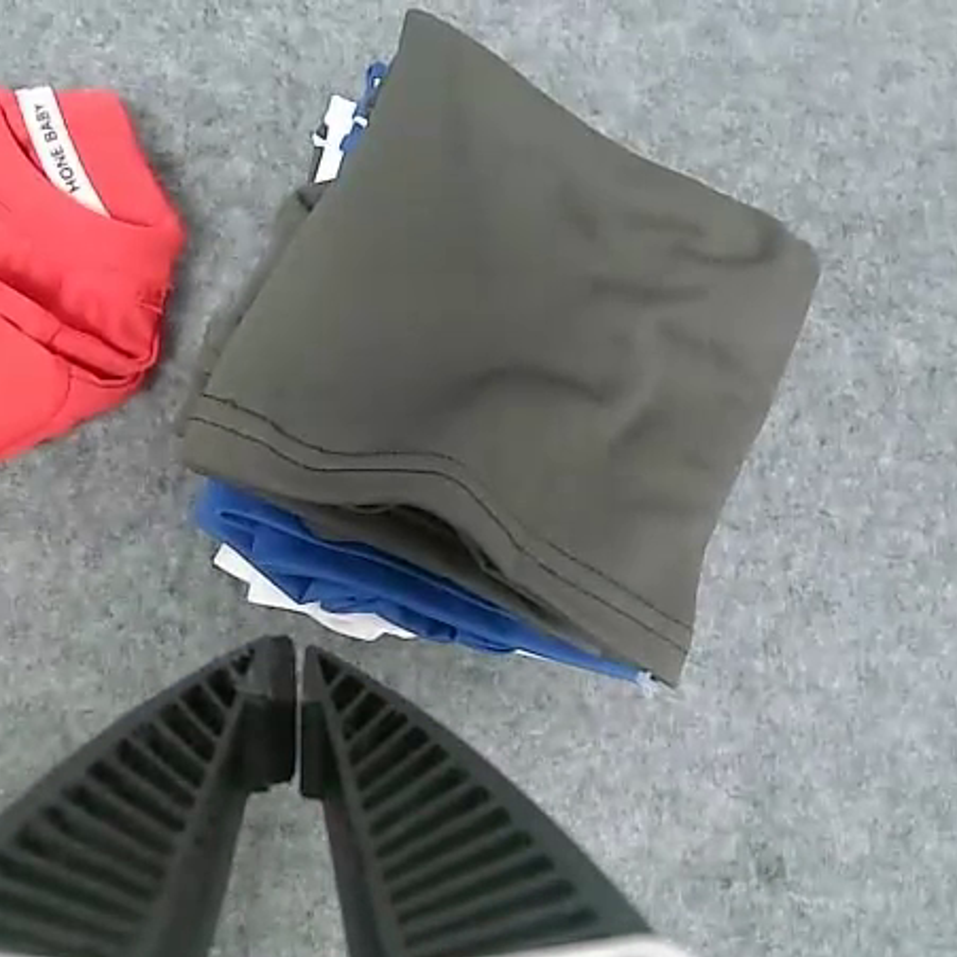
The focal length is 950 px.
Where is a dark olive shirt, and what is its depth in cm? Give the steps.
Location: (512, 359)
Endpoints: (285, 229), (743, 462)
Size in pixels = √((743 − 285)² + (462 − 229)²) = 514 px
Real size ≈ 15.7 cm
Depth = focal length × real size / size in pixels = 950 × 15.7 / 514 = 29.0 cm
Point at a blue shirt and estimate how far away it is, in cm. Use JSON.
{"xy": [359, 569], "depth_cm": 26.9}
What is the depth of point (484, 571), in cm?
25.7
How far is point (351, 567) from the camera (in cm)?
26.8
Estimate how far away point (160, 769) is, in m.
0.105
